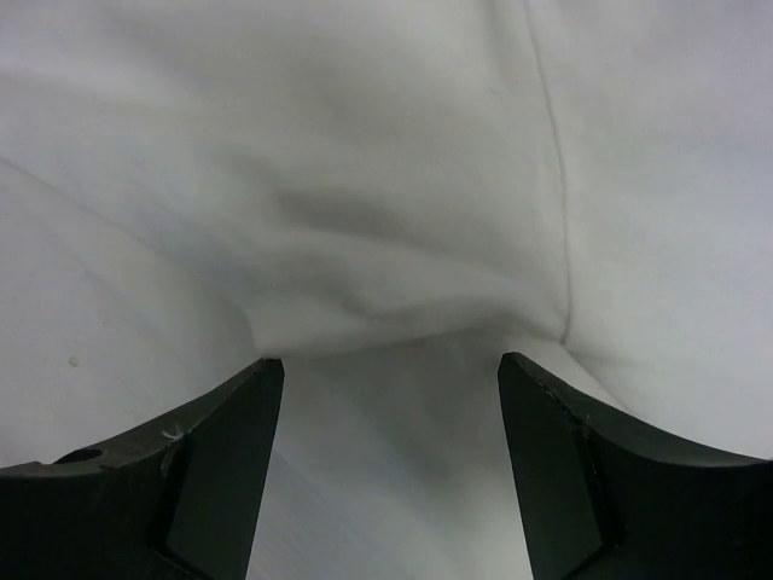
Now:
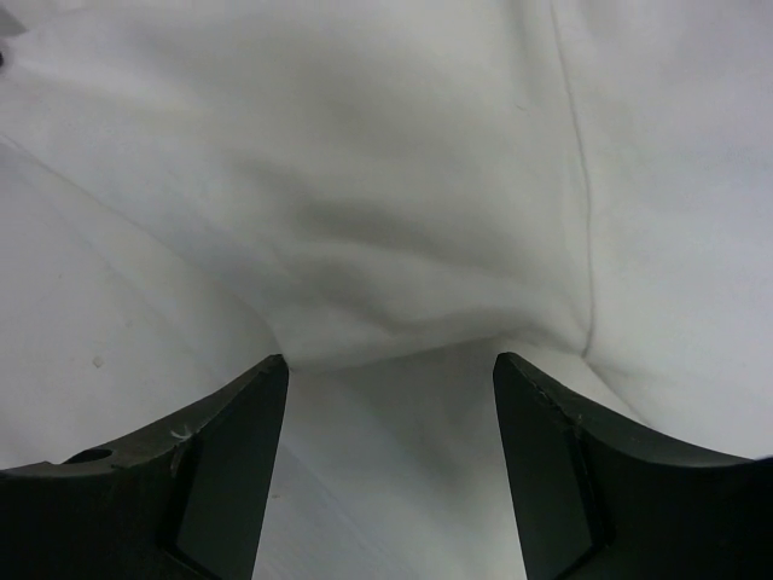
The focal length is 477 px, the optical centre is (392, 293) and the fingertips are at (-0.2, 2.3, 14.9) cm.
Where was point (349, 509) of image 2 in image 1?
[338, 508]
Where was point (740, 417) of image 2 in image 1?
[722, 402]
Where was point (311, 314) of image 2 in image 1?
[293, 306]
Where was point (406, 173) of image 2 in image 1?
[385, 162]
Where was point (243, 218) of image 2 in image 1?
[226, 213]
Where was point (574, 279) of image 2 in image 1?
[551, 266]
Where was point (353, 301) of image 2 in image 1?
[336, 292]
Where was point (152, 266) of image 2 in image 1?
[130, 264]
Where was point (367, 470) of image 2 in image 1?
[356, 468]
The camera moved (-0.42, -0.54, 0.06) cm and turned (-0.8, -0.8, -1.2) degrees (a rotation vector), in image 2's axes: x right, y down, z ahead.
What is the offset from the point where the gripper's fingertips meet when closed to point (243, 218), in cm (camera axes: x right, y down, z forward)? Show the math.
In image 1: (226, 213)
Lens distortion: small
Without the rotation = (226, 213) rotated by (0.8, 0.8, 1.2) degrees = (235, 203)
Parallax in y = 203 - 218 = -15 px
Pixels from centre = 203 - 293 = -90 px
Depth = (focal length * move down - pixels from centre * move ahead) / parallax = (477 * (-0.54) - (-90) * 0.06) / (-15) = (-257.58 - (-5.4)) / (-15) = -252.18 / (-15) = 16.8 cm
Right of the camera = (x - centre x) * depth / focal length = (243 - 392) * 16.8 / 477 = -5.2 cm
Down from the camera = (y - centre y) * depth / focal length = (218 - 293) * 16.8 / 477 = -2.6 cm
Offset = (right, down, depth) - fingertips = (-5.2, -2.6, 16.8) - (-0.2, 2.3, 14.9) = (-5.0, -4.9, 1.9) cm
Would the fingertips close on that exact spot? no
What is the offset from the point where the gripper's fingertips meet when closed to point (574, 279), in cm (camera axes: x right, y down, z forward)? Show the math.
In image 1: (551, 266)
Lens distortion: small
Without the rotation = (551, 266) rotated by (0.8, 0.8, 1.2) degrees = (559, 263)
Parallax in y = 263 - 279 = -16 px
Pixels from centre = 263 - 293 = -30 px
Depth = (focal length * move down - pixels from centre * move ahead) / parallax = (477 * (-0.54) - (-30) * 0.06) / (-16) = (-257.58 - (-1.8)) / (-16) = -255.78 / (-16) = 16.0 cm
Right of the camera = (x - centre x) * depth / focal length = (574 - 392) * 16.0 / 477 = 6.1 cm
Down from the camera = (y - centre y) * depth / focal length = (279 - 293) * 16.0 / 477 = -0.5 cm
Offset = (right, down, depth) - fingertips = (6.1, -0.5, 16.0) - (-0.2, 2.3, 14.9) = (6.3, -2.8, 1.1) cm
Would the fingertips close on that exact spot? no
